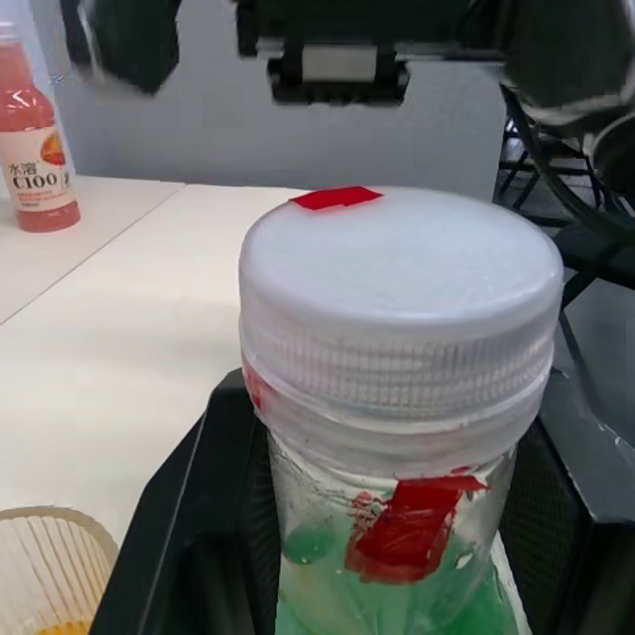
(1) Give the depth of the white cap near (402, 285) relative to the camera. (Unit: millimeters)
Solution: ~55 mm
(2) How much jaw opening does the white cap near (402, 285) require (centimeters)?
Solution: ~4 cm
